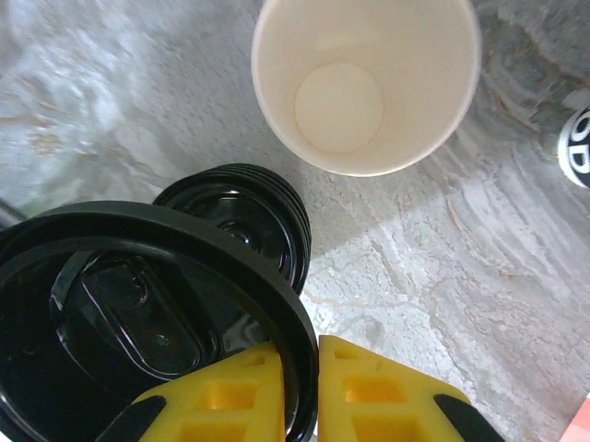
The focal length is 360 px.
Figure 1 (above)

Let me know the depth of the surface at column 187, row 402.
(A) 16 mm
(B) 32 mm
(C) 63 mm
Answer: C
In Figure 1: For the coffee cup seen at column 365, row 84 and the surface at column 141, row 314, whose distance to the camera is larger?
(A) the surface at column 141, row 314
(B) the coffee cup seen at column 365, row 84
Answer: B
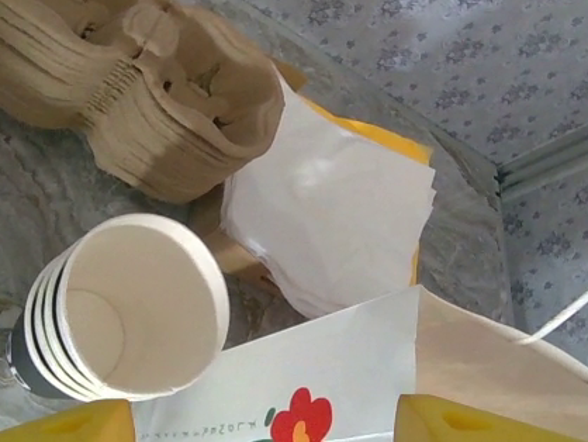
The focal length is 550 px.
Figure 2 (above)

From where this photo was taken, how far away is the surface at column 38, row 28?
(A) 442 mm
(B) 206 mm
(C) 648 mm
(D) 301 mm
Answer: D
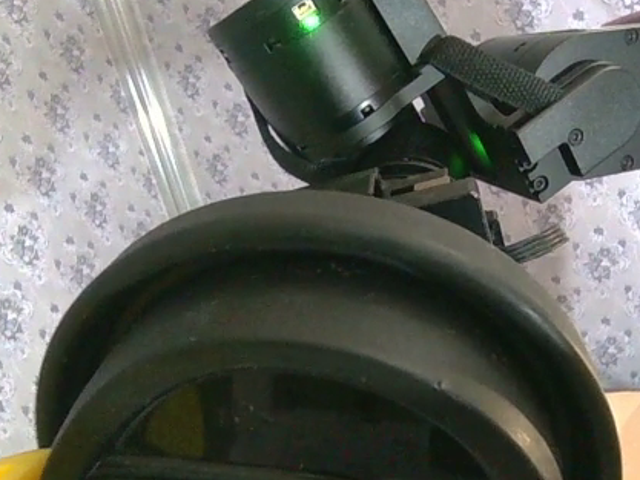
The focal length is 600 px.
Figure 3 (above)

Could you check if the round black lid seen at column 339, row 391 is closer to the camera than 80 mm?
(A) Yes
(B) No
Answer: A
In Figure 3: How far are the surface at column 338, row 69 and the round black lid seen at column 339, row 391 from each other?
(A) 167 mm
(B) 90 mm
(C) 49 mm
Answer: A
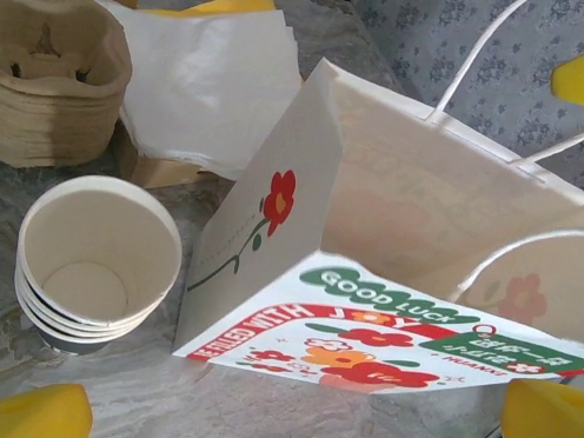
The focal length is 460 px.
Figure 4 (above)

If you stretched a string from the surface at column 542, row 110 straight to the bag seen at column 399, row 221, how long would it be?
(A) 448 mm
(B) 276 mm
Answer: A
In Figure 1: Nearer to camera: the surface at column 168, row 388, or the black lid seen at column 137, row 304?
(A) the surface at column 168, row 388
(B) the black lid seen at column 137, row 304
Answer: A
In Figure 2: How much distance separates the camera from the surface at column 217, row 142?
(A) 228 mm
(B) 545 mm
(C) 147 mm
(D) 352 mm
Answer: D
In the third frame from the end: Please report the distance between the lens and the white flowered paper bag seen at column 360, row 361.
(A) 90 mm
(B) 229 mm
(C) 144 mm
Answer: B
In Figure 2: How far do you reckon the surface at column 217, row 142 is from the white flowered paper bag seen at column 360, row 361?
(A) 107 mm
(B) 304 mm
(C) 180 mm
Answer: C
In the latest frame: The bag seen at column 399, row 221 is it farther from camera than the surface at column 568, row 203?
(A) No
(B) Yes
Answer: B
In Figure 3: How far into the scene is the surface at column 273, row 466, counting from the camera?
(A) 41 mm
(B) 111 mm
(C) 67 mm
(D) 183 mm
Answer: C
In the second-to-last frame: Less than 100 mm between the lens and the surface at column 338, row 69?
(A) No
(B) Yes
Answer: A
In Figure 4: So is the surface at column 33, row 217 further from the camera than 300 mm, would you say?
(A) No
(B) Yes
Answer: A
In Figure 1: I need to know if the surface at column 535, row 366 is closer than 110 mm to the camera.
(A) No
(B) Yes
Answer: A
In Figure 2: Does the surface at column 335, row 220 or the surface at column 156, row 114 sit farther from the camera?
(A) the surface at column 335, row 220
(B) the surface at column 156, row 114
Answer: A
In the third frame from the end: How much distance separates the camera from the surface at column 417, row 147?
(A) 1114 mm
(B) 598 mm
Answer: B
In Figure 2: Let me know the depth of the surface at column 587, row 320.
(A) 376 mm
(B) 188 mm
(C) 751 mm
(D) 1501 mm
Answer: C
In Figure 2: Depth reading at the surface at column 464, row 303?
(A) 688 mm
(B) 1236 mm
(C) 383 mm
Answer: A
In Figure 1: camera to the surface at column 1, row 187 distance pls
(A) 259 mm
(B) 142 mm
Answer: A
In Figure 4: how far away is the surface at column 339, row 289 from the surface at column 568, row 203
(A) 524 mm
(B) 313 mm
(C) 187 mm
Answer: C
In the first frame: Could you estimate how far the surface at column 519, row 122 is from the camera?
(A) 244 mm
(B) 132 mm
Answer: A
